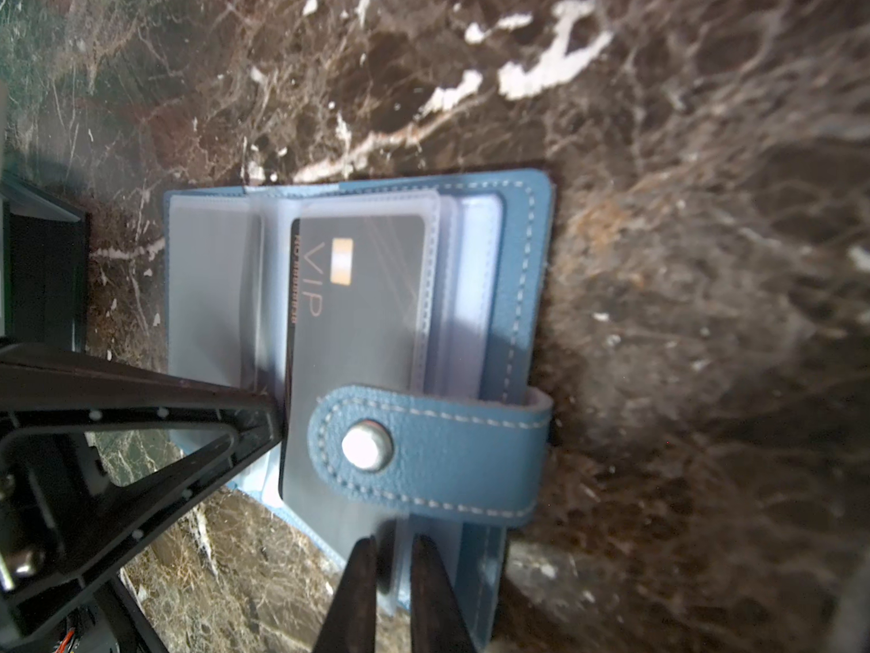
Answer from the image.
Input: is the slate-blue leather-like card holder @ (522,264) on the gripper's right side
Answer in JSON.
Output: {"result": true}
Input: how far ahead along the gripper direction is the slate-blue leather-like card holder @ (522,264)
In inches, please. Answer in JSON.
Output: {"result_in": 0.5}
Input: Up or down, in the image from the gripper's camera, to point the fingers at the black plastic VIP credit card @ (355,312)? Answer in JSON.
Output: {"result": "up"}
